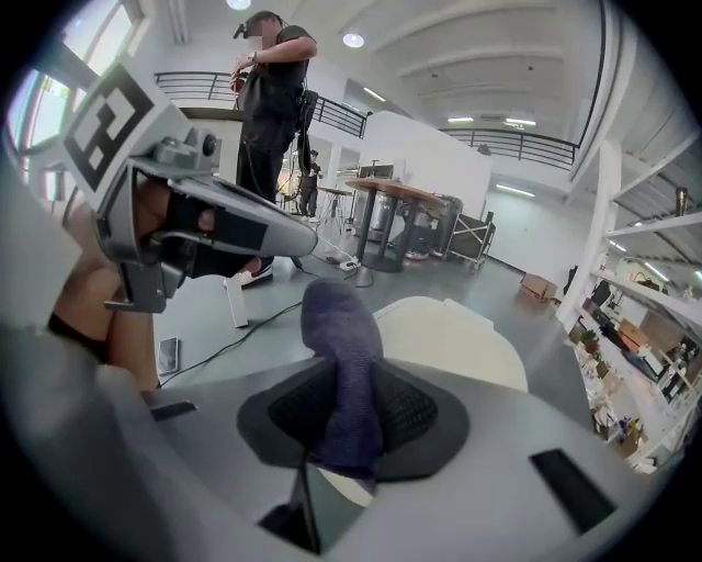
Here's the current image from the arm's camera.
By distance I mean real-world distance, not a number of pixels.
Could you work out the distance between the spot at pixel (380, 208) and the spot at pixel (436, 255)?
3.9 ft
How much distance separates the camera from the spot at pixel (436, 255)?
8.4 ft
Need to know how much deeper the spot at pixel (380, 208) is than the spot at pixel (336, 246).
1.4 ft
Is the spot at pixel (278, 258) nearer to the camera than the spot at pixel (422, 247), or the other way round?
the spot at pixel (278, 258)
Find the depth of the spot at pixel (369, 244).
8.2 ft
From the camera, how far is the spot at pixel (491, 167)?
7.0 ft
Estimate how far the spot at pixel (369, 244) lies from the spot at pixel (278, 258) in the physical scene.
4.9 ft
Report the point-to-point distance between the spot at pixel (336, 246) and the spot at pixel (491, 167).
10.4 ft
